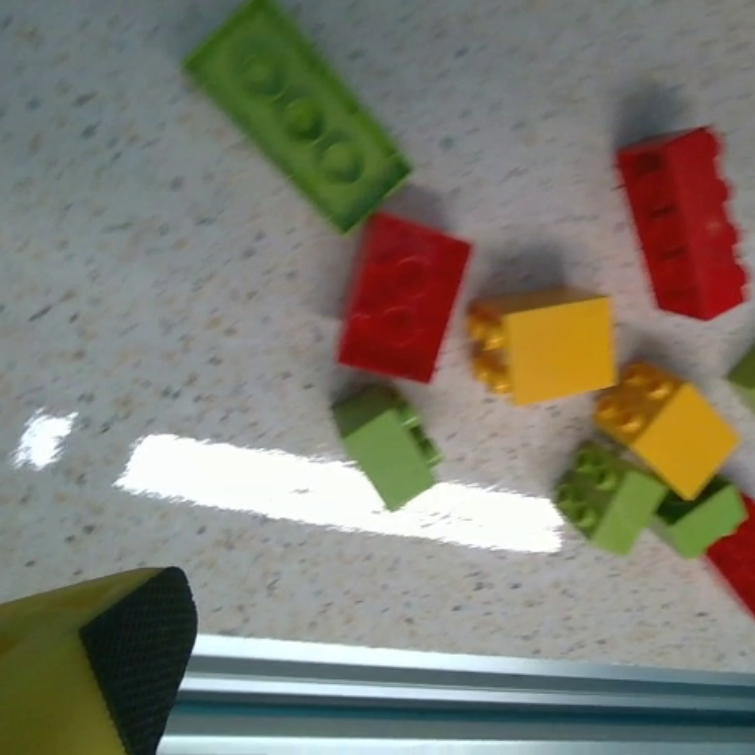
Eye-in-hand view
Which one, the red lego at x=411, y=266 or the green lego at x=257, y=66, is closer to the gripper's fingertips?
The red lego.
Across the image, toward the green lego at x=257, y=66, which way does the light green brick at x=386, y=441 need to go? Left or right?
Left.
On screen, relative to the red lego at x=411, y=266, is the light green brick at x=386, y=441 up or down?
Down.
